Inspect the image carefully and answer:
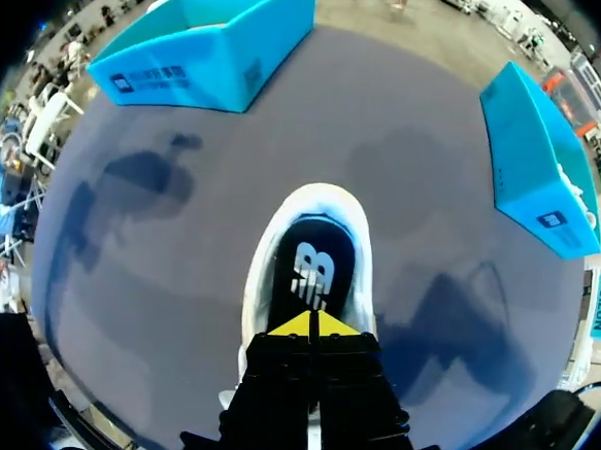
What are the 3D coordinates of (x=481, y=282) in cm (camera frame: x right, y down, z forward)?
(25.4, 8.0, 21.8)

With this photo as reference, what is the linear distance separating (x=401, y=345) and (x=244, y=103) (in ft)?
1.209

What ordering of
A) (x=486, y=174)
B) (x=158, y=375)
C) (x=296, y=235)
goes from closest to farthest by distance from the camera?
1. (x=296, y=235)
2. (x=158, y=375)
3. (x=486, y=174)

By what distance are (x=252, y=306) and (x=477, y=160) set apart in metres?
0.385

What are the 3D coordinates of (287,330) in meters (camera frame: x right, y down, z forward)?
(-0.006, 0.044, 0.084)

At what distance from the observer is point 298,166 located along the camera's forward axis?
0.252m

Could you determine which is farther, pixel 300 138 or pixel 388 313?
pixel 300 138

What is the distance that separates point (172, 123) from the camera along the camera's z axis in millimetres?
273

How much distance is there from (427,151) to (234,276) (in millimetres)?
301

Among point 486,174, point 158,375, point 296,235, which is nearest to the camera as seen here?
point 296,235

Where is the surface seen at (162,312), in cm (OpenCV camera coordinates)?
(-17.5, 10.6, 21.6)

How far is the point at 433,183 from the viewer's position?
0.816ft

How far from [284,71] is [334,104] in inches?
4.41

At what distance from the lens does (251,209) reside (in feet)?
0.792

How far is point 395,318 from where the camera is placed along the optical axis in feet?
0.701

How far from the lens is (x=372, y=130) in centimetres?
26.5

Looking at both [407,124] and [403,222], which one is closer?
[403,222]

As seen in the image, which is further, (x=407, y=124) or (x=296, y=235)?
(x=407, y=124)

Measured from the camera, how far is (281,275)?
0.154m

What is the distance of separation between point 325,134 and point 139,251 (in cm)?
29.2

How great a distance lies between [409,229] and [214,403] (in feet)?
1.086

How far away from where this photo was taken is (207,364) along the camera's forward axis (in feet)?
0.665

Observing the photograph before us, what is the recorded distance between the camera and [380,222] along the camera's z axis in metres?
0.237
